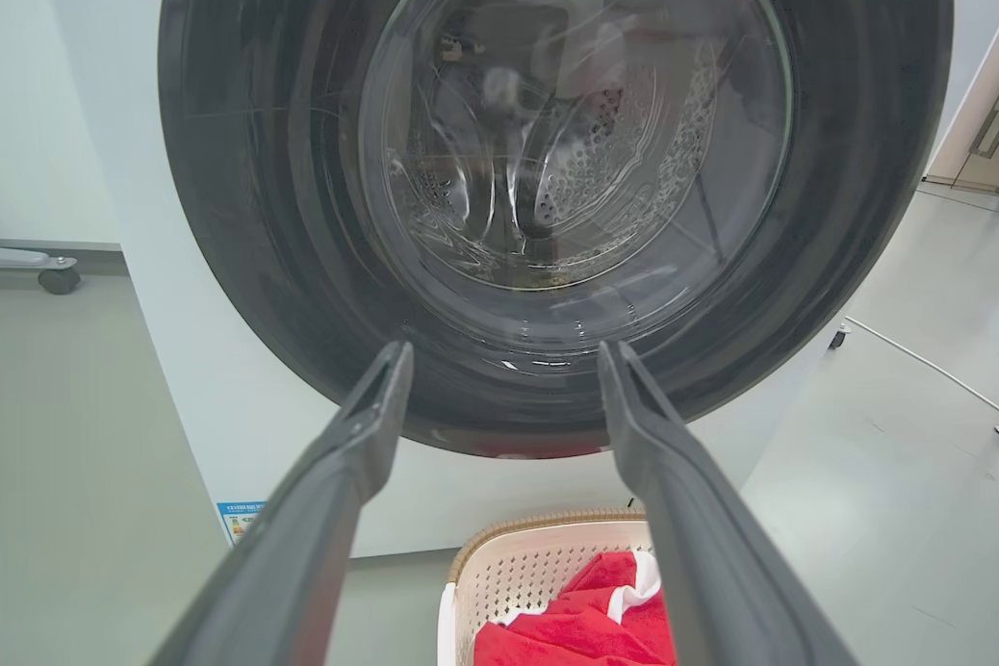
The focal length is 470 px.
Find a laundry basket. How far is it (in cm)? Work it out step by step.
Pixel: (516, 563)
Edges: (438, 622), (617, 509)
Apparent size = sqrt((617 - 438)^2 + (622 - 509)^2) = 212 px
Actual size: about 21.4 cm
Depth = focal length * actual size / apparent size = 470 * 21.4 / 212 = 47.4 cm
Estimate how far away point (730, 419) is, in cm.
53.9
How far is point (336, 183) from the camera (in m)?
0.333
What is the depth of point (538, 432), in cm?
46.3
